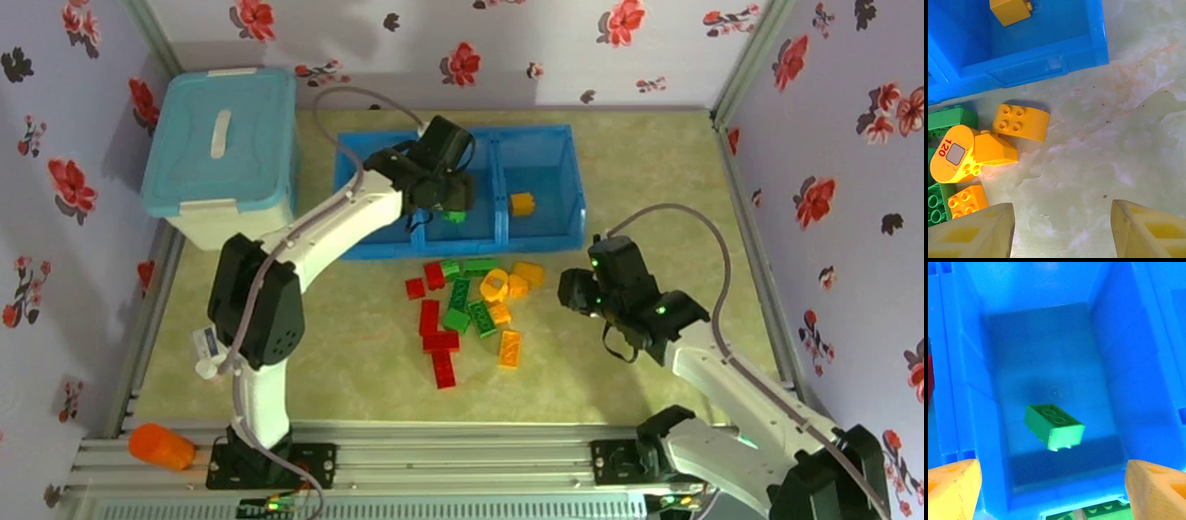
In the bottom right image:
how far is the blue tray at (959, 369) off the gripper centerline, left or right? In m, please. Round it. About 0.06 meters to the left.
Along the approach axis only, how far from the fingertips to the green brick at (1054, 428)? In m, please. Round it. 0.07 meters in the pointing direction.
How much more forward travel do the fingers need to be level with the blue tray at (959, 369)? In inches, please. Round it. 2 inches.
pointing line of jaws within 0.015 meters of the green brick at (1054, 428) no
